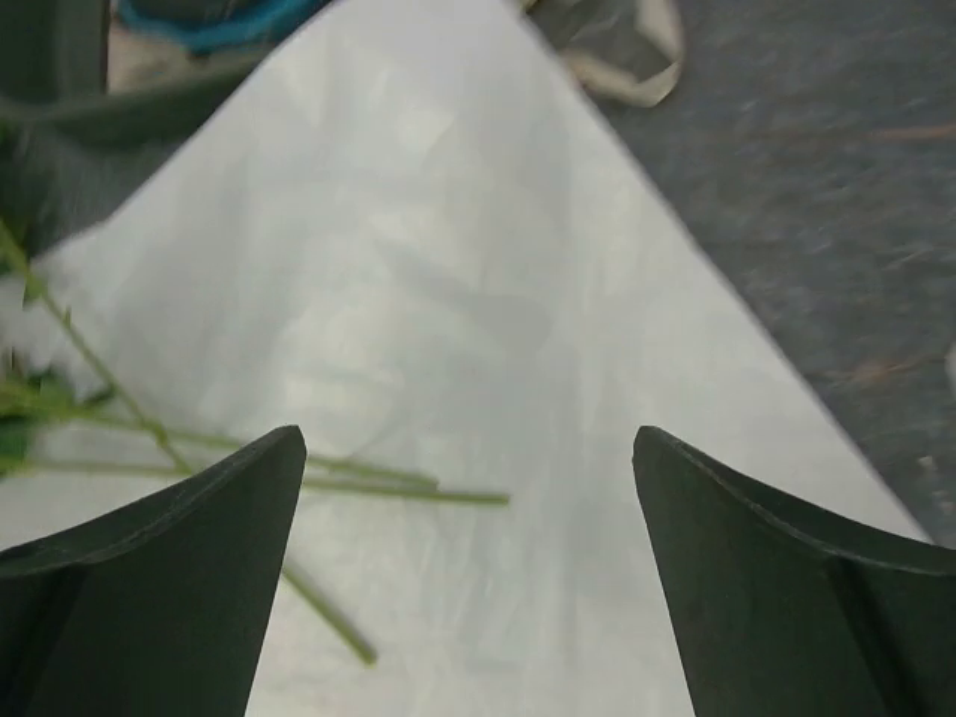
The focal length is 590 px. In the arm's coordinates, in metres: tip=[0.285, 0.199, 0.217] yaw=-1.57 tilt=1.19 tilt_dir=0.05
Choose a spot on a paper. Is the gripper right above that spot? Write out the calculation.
Paper: pixel (407, 254)
Where the gripper would land: (514, 506)
Offset right in the picture ≈ -0.067 m
Offset up in the picture ≈ 0.166 m
Picture right, in the arm's axes = (cos(yaw), sin(yaw)) = (cos(-1.57), sin(-1.57)) = (0.001, -1.000)
Picture up, in the arm's axes = (-sin(yaw), cos(yaw)) = (1.000, 0.001)
Move = offset right × picture right + offset up × picture up = -0.067 × (0.001, -1.000) + 0.166 × (1.000, 0.001) = (0.166, 0.067) m
Goal = tip + move = (0.285, 0.199) + (0.166, 0.067) = (0.451, 0.266) m
Length of the move = √(0.166² + 0.067²) = 0.179 m
Lined up (within 0.02 m)? 0.179 ≥ 0.02, so no
